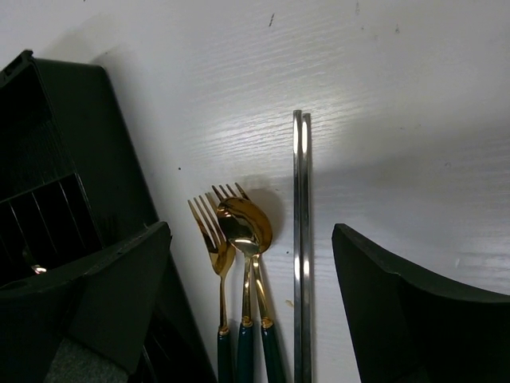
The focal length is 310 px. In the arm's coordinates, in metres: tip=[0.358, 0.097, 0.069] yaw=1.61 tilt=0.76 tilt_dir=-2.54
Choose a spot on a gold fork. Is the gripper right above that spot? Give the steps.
Gold fork: pixel (221, 251)
Going straight down, the gripper lands at: (292, 201)
Offset right in the picture ≈ -0.047 m
Offset up in the picture ≈ -0.039 m
Picture right, in the arm's axes = (cos(yaw), sin(yaw)) = (cos(1.61), sin(1.61)) = (-0.039, 0.999)
Picture up, in the arm's axes = (-sin(yaw), cos(yaw)) = (-0.999, -0.039)
Move = offset right × picture right + offset up × picture up = -0.047 × (-0.039, 0.999) + (-0.039) × (-0.999, -0.039) = (0.041, -0.045) m
Goal = tip + move = (0.358, 0.097) + (0.041, -0.045) = (0.399, 0.052) m
Length of the move = √(0.041² + (-0.045)²) = 0.061 m
Lined up (within 0.02 m)? 0.061 ≥ 0.02, so no
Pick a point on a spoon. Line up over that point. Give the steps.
Spoon: pixel (245, 225)
Going straight down, the gripper lands at: (292, 201)
Offset right in the picture ≈ -0.020 m
Offset up in the picture ≈ -0.012 m
Picture right, in the arm's axes = (cos(yaw), sin(yaw)) = (cos(1.61), sin(1.61)) = (-0.039, 0.999)
Picture up, in the arm's axes = (-sin(yaw), cos(yaw)) = (-0.999, -0.039)
Move = offset right × picture right + offset up × picture up = -0.020 × (-0.039, 0.999) + (-0.012) × (-0.999, -0.039) = (0.013, -0.020) m
Goal = tip + move = (0.358, 0.097) + (0.013, -0.020) = (0.371, 0.077) m
Length of the move = √(0.013² + (-0.020)²) = 0.024 m
Lined up already (within 0.02 m)? 0.024 ≥ 0.02, so no
